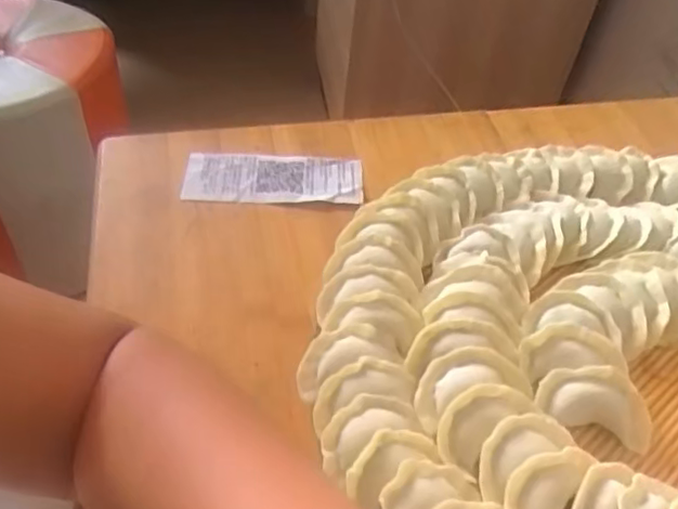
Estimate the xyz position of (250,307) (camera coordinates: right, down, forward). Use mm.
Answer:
(-58, 34, 433)

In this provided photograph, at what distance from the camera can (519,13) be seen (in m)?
1.102

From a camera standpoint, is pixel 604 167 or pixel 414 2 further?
pixel 414 2

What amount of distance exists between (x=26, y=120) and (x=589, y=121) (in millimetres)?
698

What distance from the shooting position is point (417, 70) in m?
1.256

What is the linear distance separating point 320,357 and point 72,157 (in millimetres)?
621

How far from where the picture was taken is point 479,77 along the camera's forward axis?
1.256 m

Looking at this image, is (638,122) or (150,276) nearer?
(150,276)

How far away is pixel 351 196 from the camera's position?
51.3 cm

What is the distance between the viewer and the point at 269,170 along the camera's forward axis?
0.526m

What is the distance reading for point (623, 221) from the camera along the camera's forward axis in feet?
1.539

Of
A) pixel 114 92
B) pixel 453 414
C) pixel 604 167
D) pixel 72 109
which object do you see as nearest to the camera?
pixel 453 414

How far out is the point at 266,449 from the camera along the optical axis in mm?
242

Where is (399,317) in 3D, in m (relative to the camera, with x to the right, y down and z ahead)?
(0.036, 0.038, 0.403)

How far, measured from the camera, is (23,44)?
99.9cm

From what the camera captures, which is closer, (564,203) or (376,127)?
(564,203)

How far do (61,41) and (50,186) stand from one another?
0.879 feet

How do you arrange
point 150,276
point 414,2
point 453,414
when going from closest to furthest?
point 453,414, point 150,276, point 414,2

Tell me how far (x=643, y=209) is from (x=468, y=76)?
2.695 feet

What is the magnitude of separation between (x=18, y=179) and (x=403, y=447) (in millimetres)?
731

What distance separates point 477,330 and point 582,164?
0.193m

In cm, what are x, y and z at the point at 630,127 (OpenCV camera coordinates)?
(26.4, -11.5, 60.9)

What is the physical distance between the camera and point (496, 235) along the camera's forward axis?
0.451 metres
